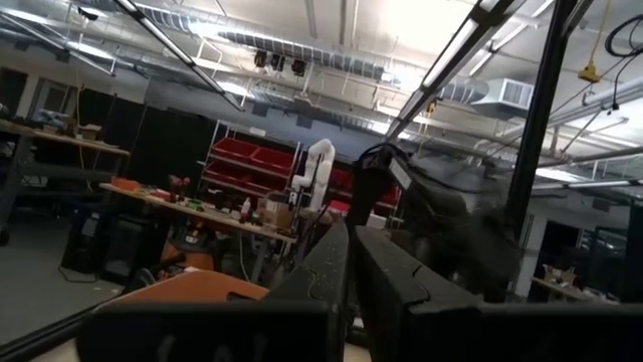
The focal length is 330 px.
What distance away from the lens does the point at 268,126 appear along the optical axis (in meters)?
5.00

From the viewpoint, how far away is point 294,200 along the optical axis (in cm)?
296.2

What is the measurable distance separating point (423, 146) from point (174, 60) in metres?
3.83

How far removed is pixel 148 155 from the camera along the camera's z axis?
4207 millimetres

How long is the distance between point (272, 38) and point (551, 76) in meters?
3.21

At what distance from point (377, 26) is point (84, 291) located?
11.011 feet

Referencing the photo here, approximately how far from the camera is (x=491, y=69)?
3.22 metres

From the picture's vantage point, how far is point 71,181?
142.06 inches

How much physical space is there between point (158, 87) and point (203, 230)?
3144 mm

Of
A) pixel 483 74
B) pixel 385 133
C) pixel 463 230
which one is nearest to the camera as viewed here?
pixel 463 230

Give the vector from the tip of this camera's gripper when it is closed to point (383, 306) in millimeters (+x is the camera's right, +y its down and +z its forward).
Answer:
(3, 8, -38)

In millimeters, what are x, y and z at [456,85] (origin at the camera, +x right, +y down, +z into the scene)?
(1292, -952, 3147)

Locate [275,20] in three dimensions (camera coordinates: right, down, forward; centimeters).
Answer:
(-51.1, -174.0, 345.0)

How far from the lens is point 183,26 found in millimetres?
3625

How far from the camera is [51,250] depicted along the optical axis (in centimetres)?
302.6

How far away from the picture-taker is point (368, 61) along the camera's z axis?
11.101 ft

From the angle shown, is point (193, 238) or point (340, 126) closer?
point (193, 238)

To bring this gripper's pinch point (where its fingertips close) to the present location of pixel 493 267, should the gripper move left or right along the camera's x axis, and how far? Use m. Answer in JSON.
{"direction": "right", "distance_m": 0.173}

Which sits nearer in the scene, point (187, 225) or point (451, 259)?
point (451, 259)

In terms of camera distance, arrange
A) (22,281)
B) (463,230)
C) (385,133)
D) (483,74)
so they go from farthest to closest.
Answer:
(385,133), (483,74), (22,281), (463,230)

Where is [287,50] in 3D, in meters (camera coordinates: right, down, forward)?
(-0.396, -1.466, 3.574)

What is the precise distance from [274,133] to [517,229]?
14.776 ft

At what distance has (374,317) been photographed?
7.9 cm

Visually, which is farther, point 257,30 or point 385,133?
point 385,133

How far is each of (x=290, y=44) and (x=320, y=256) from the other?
372.0cm

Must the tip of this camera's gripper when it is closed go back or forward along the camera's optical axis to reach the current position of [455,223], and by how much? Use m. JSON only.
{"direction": "forward", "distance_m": 0.274}

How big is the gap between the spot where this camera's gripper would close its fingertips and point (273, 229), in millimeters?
2880
